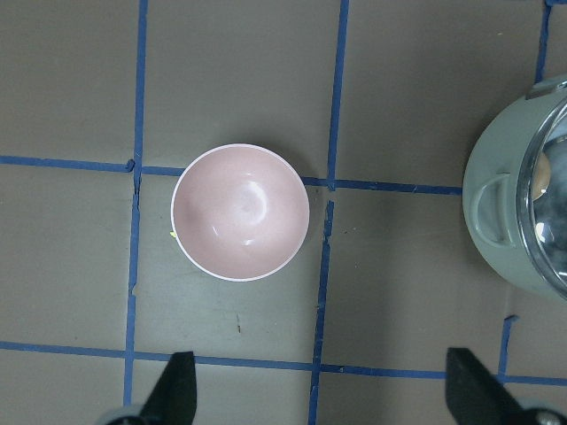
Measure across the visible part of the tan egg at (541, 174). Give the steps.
Actual size ≈ 4.6 cm
Opposite edges: (538, 197), (545, 156)
Size in the image = √((545 − 538)² + (197 − 156)²) = 42 px
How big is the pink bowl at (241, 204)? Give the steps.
Actual size ≈ 14.9 cm
Opposite edges: (240, 144), (240, 281)
Size in the image = 281 − 144 = 137 px
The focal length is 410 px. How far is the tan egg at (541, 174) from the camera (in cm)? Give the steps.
Distance = focal length × actual size / size in the image = 410 × 4.6 / 42 = 44.9 cm
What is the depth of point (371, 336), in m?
0.526
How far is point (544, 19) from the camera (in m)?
0.490
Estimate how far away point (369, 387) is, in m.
0.533
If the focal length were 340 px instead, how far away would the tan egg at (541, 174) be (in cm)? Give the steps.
Distance = focal length × actual size / size in the image = 340 × 4.6 / 42 = 37.2 cm
